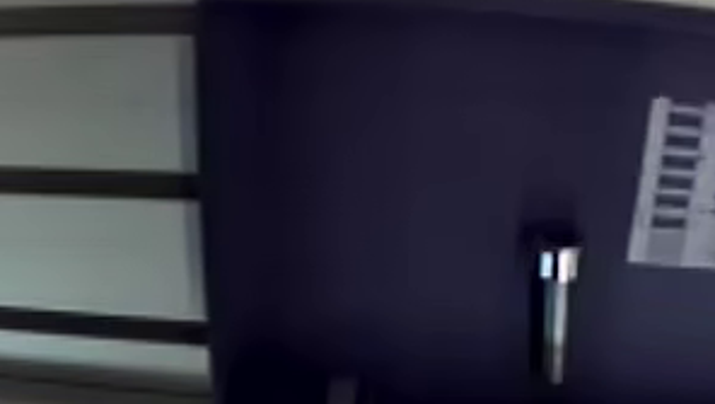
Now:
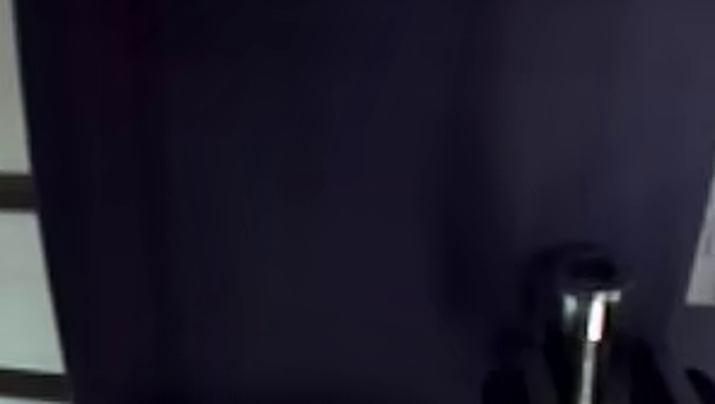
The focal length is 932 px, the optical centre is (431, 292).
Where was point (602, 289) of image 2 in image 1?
[567, 245]
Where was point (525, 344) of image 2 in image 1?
[517, 290]
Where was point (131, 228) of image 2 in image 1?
[252, 208]
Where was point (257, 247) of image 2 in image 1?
[336, 223]
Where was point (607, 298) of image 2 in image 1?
[571, 252]
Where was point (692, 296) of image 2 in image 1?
[631, 257]
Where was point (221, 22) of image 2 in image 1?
[318, 73]
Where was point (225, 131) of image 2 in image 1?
[318, 144]
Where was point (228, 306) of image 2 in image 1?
[313, 265]
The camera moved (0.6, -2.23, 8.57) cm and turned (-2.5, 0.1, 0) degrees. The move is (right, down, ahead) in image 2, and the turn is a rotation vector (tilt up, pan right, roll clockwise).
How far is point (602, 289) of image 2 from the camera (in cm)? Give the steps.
Same point in image 1: (567, 245)
Lens distortion: small
Corrected for the turn = (567, 245) rotated by (2.5, -0.1, 0) degrees = (566, 204)
Disparity in y = 204 − 289 = -85 px
Pixels from centre = 204 − 292 = -88 px
Depth = (focal length × move down − pixels from centre × move ahead) ÷ disparity = (932 × (-2.23) − (-88) × 8.57) ÷ (-85) = (-2078.36 − (-754.16)) ÷ (-85) = -1324.2 ÷ (-85) = 15.6 cm
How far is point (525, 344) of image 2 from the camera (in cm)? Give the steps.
Same point in image 1: (517, 290)
Lens distortion: small
Corrected for the turn = (517, 290) rotated by (2.5, -0.1, 0) degrees = (515, 249)
Disparity in y = 249 − 344 = -95 px
Pixels from centre = 249 − 292 = -43 px
Depth = (focal length × move down − pixels from centre × move ahead) ÷ disparity = (932 × (-2.23) − (-43) × 8.57) ÷ (-95) = (-2078.36 − (-368.51)) ÷ (-95) = -1709.85 ÷ (-95) = 18.0 cm
